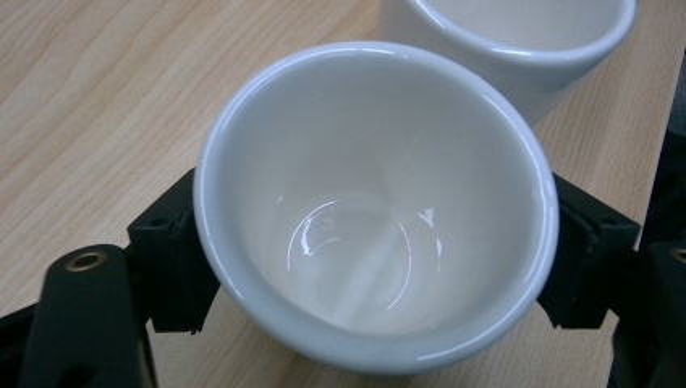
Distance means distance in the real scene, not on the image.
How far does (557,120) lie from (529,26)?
0.213 feet

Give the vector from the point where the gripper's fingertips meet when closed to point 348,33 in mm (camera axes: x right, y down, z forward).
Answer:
(-2, -75, 66)

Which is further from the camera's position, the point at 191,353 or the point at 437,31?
the point at 191,353

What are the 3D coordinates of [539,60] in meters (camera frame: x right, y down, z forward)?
(0.043, -0.030, 0.077)

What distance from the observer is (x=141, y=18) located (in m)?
0.166

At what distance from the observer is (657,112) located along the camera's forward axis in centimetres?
16.9

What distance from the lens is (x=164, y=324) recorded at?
75 millimetres

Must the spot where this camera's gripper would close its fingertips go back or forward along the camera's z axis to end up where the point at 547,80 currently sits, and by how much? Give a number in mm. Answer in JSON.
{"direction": "back", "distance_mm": 26}

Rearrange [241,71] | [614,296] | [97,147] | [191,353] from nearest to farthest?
[614,296] → [191,353] → [97,147] → [241,71]

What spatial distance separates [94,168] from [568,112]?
20.5cm

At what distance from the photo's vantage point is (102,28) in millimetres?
162

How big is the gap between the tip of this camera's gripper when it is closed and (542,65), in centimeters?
5.5

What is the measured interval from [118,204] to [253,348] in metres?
0.072

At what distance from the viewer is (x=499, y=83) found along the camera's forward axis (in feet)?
0.263

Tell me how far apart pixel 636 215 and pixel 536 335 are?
7.1 centimetres

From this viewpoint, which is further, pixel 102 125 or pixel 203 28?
pixel 203 28

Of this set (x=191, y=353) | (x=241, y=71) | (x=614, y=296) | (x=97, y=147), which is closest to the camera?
(x=614, y=296)

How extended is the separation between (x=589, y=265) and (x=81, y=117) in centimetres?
17.8

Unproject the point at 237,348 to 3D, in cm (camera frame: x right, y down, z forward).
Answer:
(-3.4, 5.0, 11.3)

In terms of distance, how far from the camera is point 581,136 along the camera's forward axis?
15.9 centimetres

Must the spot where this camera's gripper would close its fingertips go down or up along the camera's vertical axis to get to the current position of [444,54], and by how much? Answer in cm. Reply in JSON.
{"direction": "up", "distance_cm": 2.7}

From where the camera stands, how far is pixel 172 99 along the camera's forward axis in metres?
0.149

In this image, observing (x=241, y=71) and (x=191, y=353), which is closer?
(x=191, y=353)

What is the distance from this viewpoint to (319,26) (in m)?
0.173

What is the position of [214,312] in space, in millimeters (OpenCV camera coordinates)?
(-43, 40, 117)

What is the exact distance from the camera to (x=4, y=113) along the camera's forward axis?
0.140 metres

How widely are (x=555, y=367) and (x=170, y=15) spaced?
0.718 ft
